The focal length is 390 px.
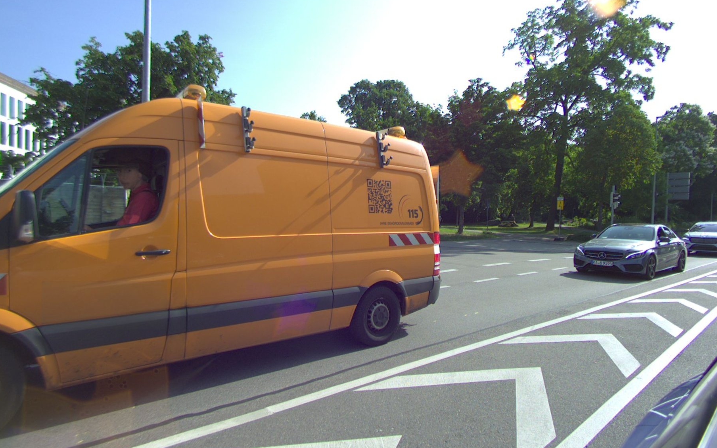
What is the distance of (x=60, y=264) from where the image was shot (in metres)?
2.80

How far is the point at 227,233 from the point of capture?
3.59 m

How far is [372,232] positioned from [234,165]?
178cm

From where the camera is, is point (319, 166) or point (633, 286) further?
point (633, 286)

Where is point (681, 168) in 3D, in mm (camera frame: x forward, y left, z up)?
(38488, -30800, 5143)

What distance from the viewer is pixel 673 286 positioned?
9214 mm

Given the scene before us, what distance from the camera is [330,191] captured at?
435 cm

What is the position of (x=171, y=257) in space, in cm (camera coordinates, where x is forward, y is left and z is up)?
(327, 157, -27)

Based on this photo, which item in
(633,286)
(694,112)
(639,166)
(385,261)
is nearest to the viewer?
(385,261)

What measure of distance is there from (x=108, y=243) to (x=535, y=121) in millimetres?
38137

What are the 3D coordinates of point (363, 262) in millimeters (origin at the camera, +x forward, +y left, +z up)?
(4532, -60, -425)

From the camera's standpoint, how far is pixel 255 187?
12.5 ft

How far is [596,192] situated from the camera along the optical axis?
27898mm

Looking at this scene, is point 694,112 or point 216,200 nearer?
point 216,200

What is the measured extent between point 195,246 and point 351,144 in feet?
6.99

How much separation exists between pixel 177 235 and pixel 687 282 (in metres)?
11.5

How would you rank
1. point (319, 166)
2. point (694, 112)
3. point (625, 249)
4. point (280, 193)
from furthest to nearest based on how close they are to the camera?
point (694, 112), point (625, 249), point (319, 166), point (280, 193)

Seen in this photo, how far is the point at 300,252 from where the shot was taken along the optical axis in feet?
13.3

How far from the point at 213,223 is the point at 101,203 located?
2.84 ft

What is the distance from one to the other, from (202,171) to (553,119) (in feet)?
109

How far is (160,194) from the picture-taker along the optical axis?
3450 mm

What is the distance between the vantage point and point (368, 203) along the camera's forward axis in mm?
4682

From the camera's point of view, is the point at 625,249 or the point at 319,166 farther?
the point at 625,249
